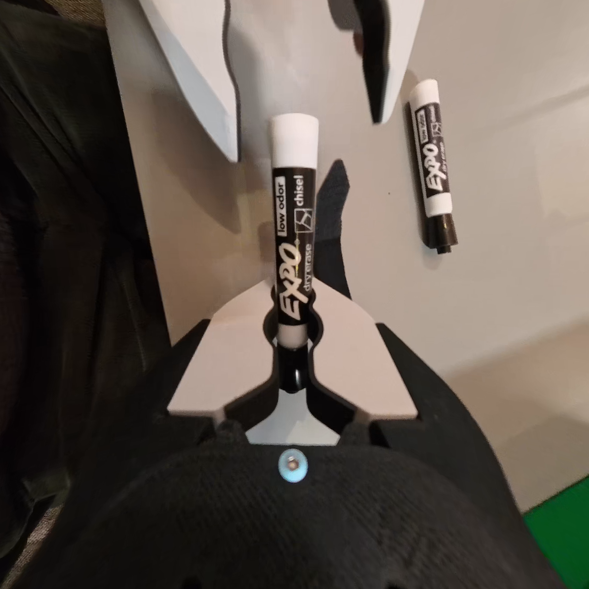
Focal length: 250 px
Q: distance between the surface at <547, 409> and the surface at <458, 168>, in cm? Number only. 22
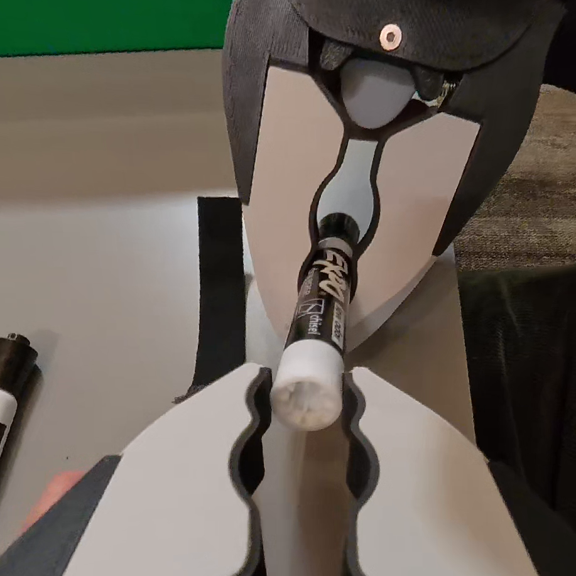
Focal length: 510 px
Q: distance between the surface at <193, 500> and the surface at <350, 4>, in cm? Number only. 14
